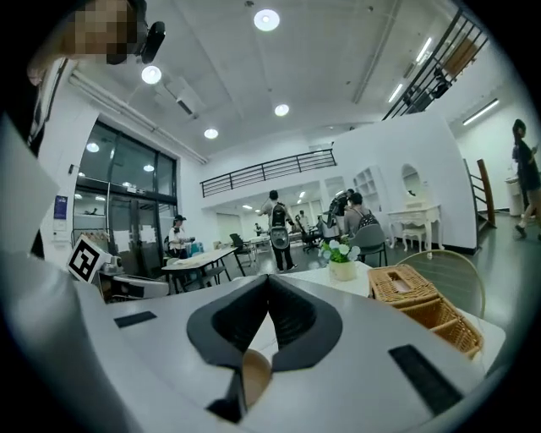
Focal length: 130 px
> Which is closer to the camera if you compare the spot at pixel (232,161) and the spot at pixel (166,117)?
The spot at pixel (166,117)
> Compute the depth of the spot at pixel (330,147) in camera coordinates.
470cm
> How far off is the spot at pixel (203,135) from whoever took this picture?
458cm
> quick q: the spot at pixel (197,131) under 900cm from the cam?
Yes
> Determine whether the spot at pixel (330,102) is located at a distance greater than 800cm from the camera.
No
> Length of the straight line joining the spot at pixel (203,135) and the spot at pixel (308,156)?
454cm
